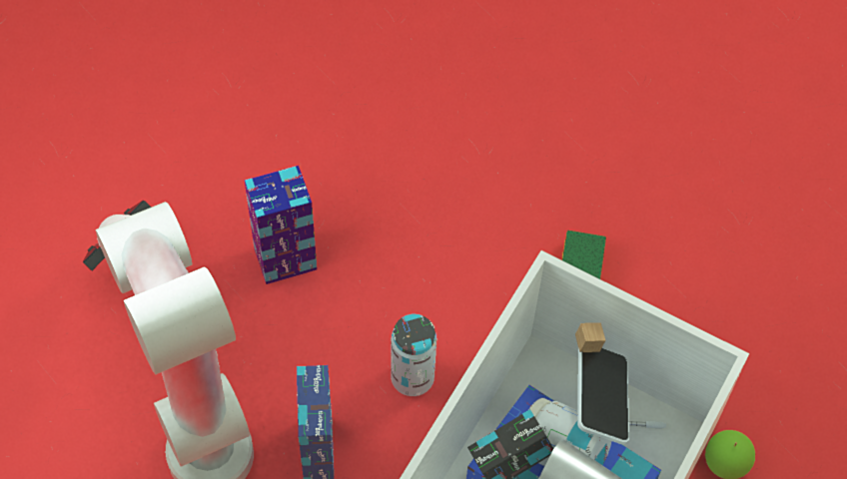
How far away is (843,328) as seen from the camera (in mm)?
2248

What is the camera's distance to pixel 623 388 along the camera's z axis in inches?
80.23

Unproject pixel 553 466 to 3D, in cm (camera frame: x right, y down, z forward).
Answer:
(16.0, 27.8, 189.4)

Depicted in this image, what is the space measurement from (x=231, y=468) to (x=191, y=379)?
31.3 cm

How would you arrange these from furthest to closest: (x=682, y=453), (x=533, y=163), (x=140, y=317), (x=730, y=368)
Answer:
(x=533, y=163) → (x=682, y=453) → (x=730, y=368) → (x=140, y=317)

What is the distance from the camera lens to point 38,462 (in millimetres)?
2116

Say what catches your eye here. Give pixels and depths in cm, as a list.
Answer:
- phone (603, 395): 201.4 cm

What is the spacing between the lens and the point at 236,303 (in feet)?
7.369

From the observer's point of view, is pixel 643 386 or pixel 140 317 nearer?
pixel 140 317

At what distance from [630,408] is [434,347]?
305mm

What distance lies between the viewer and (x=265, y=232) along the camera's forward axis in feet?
7.011

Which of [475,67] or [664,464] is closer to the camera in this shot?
[664,464]

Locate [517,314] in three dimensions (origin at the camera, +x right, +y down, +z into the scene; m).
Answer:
(0.125, 0.100, 2.047)

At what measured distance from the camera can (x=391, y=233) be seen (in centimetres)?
231.2

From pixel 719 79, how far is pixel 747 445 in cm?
65.6

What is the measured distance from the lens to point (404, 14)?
2.521m

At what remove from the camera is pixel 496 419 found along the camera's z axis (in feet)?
7.087

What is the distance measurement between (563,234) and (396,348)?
0.380m
